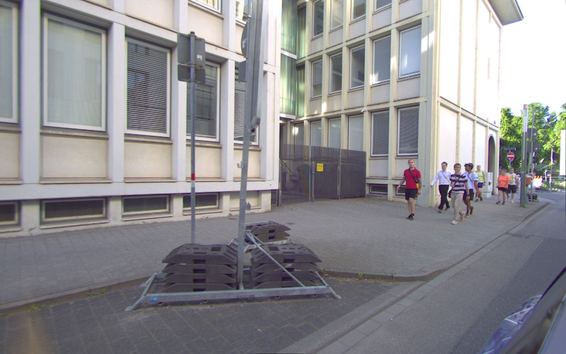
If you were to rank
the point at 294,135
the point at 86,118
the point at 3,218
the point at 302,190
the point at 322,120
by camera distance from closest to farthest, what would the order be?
1. the point at 3,218
2. the point at 86,118
3. the point at 302,190
4. the point at 322,120
5. the point at 294,135

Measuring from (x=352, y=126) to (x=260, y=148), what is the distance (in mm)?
7775

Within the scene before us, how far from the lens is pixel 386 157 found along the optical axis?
13295mm

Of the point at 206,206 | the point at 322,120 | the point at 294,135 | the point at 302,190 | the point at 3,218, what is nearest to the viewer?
the point at 3,218

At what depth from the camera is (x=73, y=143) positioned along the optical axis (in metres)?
5.48

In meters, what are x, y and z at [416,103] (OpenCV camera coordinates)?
(5.77, -2.81, 12.30)

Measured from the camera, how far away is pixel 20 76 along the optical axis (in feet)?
16.3

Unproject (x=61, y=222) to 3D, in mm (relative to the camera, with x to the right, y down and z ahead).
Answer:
(-3983, 855, 5361)

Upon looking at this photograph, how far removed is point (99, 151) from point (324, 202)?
746cm

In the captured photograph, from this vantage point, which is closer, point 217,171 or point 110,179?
point 110,179

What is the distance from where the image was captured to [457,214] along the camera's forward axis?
29.2 feet

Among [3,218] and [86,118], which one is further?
[86,118]

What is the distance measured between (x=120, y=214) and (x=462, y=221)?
9.49 m

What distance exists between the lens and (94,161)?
571cm

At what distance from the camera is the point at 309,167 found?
11.0 meters

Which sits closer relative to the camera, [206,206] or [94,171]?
[94,171]

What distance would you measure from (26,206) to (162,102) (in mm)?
3156

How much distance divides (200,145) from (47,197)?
3.19 m

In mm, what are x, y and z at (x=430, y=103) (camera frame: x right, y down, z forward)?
(6049, -2692, 11708)

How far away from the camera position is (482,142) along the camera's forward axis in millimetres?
16660

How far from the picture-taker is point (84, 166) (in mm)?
5602

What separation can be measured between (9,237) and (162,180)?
8.50 ft

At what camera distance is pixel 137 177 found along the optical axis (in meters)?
6.28
